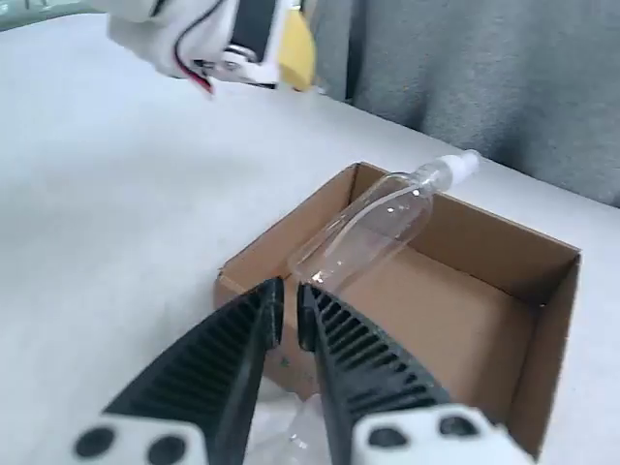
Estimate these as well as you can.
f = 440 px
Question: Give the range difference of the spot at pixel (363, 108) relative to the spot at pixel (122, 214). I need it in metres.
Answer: 0.210 metres.

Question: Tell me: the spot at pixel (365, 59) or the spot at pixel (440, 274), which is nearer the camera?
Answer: The spot at pixel (440, 274).

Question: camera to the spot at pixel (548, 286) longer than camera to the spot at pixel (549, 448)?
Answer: Yes.

